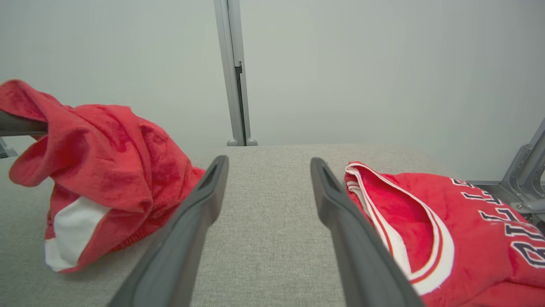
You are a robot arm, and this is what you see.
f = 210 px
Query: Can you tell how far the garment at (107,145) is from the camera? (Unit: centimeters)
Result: 17.7cm
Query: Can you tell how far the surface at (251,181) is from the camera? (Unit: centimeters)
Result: 32.4cm
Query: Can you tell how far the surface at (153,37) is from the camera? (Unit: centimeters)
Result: 59.9cm
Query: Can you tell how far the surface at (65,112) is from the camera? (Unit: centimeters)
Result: 16.2cm
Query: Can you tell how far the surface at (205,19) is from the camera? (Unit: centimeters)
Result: 57.2cm
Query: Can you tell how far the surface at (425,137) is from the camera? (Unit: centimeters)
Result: 70.8cm
